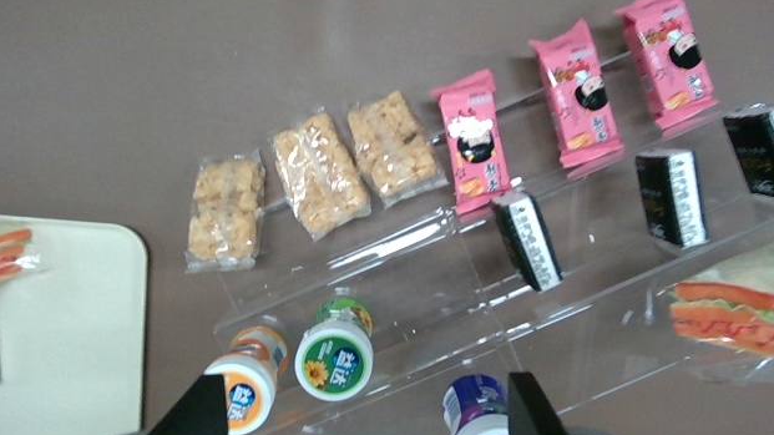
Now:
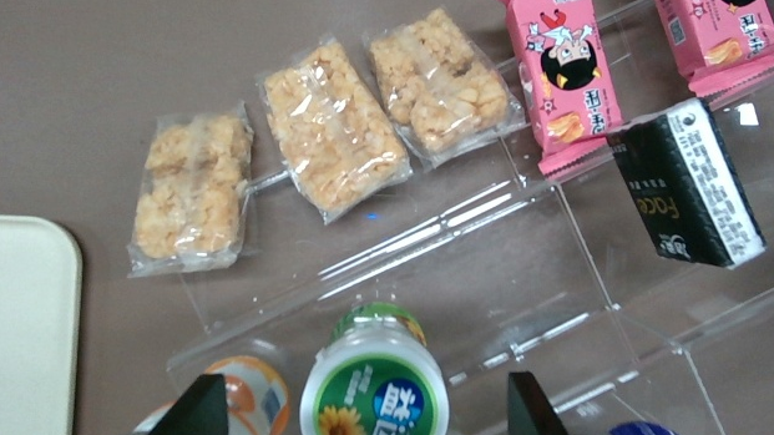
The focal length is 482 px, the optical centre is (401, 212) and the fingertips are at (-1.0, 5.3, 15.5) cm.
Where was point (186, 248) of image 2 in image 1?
[222, 255]
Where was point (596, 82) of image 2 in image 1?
[493, 159]
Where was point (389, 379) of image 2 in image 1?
[341, 348]
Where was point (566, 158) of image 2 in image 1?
[472, 205]
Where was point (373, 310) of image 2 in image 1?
[339, 305]
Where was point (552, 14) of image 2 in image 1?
[467, 111]
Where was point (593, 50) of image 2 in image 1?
[492, 137]
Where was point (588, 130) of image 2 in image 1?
[487, 189]
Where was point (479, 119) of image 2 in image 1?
[415, 178]
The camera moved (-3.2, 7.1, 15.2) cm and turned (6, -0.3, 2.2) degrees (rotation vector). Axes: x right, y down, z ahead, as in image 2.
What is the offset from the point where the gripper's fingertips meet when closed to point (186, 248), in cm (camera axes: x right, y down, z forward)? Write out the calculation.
In image 1: (222, 255)
Lens distortion: small
Without the rotation = (222, 255) rotated by (-6, 0.3, -2.2) degrees = (225, 313)
Shift in y = 313 - 248 = 65 px
Pixels from centre = 313 - 212 = 101 px
Depth = (focal length * move down - pixels from centre * move ahead) / shift = (482 * 7.1 - 101 * 15.2) / 65 = (3422.2 - 1535.2) / 65 = 1887 / 65 = 29.0 cm
Right of the camera = (x - centre x) * depth / focal length = (186 - 401) * 29.0 / 482 = -12.9 cm
Down from the camera = (y - centre y) * depth / focal length = (248 - 212) * 29.0 / 482 = 2.2 cm
Offset = (right, down, depth) - fingertips = (-12.9, 2.2, 29.0) - (-1.0, 5.3, 15.5) = (-11.9, -3.1, 13.5) cm
If I closed now, would that point be between the fingertips? no
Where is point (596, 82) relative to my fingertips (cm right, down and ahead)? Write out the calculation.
In image 1: (493, 159)
Lens distortion: small
Without the rotation = (493, 159) rotated by (-6, 0.3, -2.2) degrees = (494, 206)
Shift in y = 206 - 82 = 124 px
Pixels from centre = 206 - 212 = -6 px
Depth = (focal length * move down - pixels from centre * move ahead) / shift = (482 * 7.1 - (-6) * 15.2) / 124 = (3422.2 - (-91.2)) / 124 = 3513.4 / 124 = 28.3 cm
Right of the camera = (x - centre x) * depth / focal length = (596 - 401) * 28.3 / 482 = 11.4 cm
Down from the camera = (y - centre y) * depth / focal length = (82 - 212) * 28.3 / 482 = -7.6 cm
Offset = (right, down, depth) - fingertips = (11.4, -7.6, 28.3) - (-1.0, 5.3, 15.5) = (12.4, -12.9, 12.8) cm
If I closed now, would that point be between the fingertips? no
